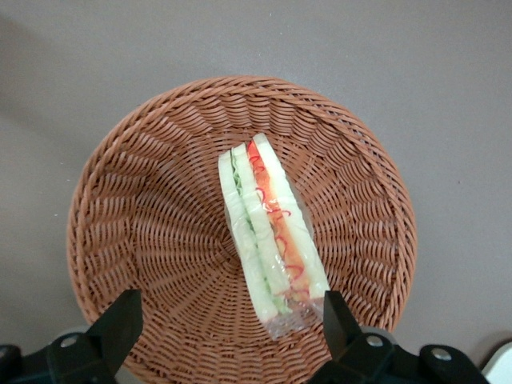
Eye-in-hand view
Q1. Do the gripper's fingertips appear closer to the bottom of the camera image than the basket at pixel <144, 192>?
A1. yes

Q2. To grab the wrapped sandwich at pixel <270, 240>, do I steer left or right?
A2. right

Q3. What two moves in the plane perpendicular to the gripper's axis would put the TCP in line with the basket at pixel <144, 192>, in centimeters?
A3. left by 9.6 / up by 3.3

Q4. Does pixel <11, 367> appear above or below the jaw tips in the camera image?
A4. below

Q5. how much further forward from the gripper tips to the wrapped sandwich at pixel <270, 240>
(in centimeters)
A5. 4.4

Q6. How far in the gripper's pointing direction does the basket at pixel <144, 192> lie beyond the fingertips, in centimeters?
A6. 14.0

